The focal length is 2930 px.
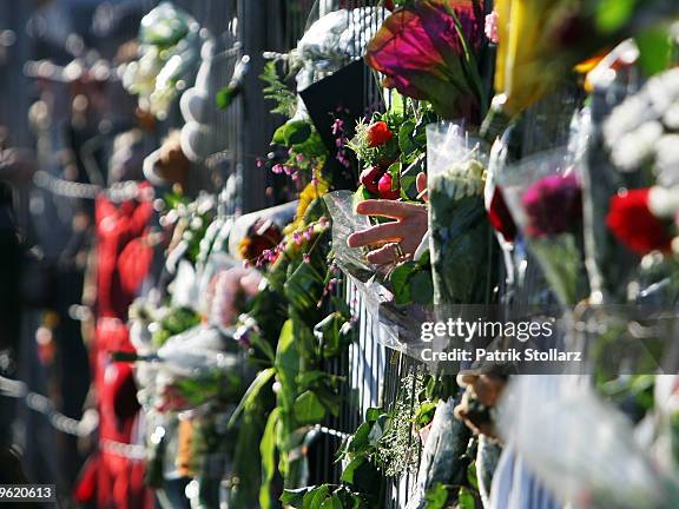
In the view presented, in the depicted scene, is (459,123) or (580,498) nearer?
(580,498)

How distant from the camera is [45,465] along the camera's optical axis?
15595 millimetres

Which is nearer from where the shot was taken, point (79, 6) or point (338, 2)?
point (338, 2)

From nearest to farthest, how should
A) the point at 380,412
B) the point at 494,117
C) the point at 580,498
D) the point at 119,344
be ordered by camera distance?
the point at 580,498
the point at 494,117
the point at 380,412
the point at 119,344

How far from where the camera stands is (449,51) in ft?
19.8

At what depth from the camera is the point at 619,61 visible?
4.11 m

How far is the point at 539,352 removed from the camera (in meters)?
4.73

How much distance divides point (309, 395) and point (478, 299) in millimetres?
2497

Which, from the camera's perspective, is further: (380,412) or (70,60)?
(70,60)

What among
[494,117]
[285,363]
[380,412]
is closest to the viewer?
[494,117]

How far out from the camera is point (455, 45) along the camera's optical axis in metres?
6.04

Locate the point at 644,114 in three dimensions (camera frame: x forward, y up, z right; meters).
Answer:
(3.70, 0.18, 0.39)

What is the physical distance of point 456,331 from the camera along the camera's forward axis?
5.63m

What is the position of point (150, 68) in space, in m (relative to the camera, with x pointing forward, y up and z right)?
(12.74, 0.81, -0.82)

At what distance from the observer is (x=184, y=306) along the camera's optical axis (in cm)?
1091

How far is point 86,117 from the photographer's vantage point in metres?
16.0

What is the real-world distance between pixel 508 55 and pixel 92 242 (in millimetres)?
11094

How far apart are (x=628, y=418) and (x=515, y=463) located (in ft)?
3.38

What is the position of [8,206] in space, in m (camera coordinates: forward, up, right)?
(13.91, 0.23, -1.57)

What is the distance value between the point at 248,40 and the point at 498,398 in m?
4.82

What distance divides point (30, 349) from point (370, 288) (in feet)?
32.2

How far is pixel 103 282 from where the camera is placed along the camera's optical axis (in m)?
13.9

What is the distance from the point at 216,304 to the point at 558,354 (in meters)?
5.13
